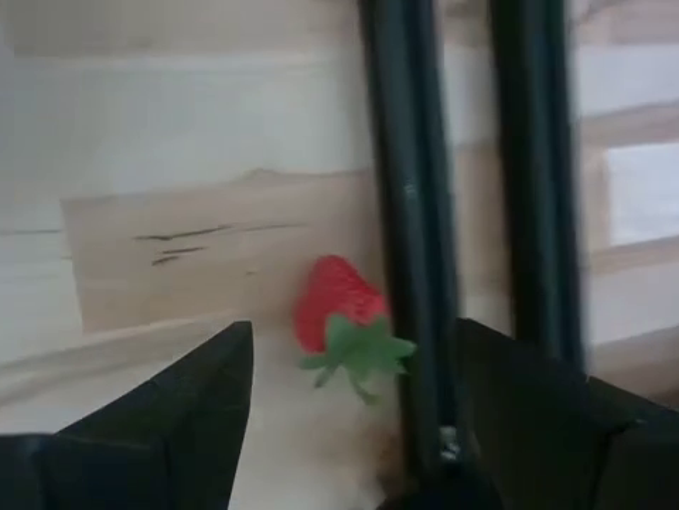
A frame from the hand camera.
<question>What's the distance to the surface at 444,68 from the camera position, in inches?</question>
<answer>About 6.8in.</answer>
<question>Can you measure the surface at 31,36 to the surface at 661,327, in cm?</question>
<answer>I'd say 25.7cm.</answer>
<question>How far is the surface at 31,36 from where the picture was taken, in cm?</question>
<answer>13.2cm.</answer>
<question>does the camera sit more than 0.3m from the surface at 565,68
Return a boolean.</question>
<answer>False</answer>
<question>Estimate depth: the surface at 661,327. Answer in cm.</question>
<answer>20.0cm, roughly.</answer>
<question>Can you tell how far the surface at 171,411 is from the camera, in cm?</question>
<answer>The depth is 6.2cm.</answer>
